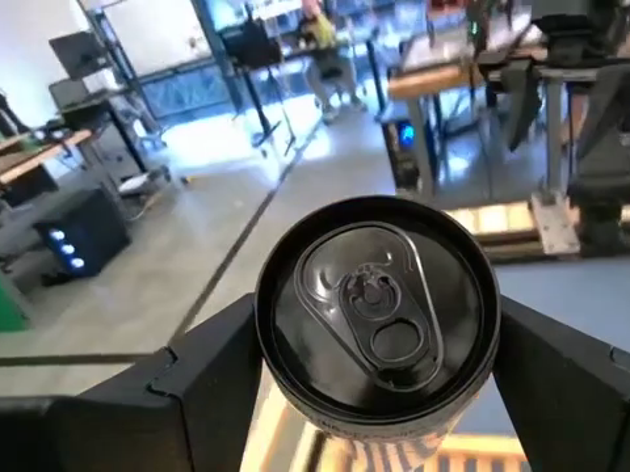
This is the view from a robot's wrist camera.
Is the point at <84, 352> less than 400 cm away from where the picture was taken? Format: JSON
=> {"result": true}
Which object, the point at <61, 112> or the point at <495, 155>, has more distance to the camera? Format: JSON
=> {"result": "point at <61, 112>"}
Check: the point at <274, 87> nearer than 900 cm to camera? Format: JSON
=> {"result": true}
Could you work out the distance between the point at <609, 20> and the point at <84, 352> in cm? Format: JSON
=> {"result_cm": 267}
